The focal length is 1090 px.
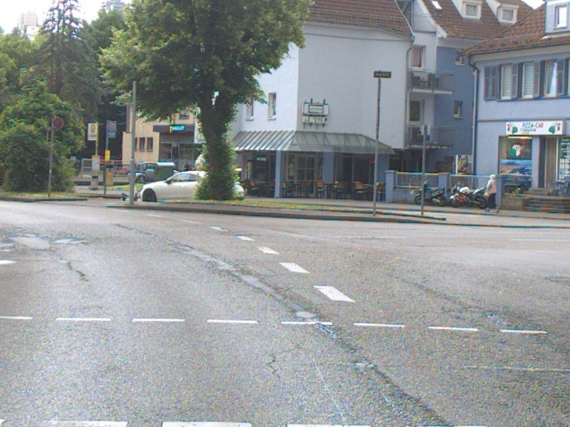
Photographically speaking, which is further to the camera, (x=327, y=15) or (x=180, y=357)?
(x=327, y=15)

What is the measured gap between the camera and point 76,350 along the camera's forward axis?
8.62m

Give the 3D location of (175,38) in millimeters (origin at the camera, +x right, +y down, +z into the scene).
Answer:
(-4073, -6224, 40452)

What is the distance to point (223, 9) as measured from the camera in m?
35.6

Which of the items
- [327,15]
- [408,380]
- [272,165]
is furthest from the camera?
[272,165]

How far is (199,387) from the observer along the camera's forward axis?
7331 millimetres

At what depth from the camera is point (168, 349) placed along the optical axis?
8711 millimetres

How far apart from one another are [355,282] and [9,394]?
7.67 meters

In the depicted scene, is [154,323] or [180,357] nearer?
[180,357]

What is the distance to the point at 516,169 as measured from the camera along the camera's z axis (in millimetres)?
52324

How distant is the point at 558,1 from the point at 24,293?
42.1 meters

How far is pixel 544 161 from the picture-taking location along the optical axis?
166 feet

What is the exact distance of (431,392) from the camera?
7.48 m

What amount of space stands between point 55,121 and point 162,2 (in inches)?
296

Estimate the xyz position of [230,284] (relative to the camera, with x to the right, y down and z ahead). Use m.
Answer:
(-0.67, 0.82, 13.50)

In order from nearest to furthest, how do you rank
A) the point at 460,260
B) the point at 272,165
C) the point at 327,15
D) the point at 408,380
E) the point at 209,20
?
the point at 408,380 → the point at 460,260 → the point at 209,20 → the point at 327,15 → the point at 272,165

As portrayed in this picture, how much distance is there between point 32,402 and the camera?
22.5 ft

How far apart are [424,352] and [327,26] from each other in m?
48.6

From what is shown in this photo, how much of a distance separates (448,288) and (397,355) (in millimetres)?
5439

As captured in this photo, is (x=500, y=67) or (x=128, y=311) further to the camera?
(x=500, y=67)

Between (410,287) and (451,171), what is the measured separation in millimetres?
37095

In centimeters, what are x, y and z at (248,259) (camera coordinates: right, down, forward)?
(-56, 68, 1693)

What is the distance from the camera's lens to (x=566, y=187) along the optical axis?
1930 inches
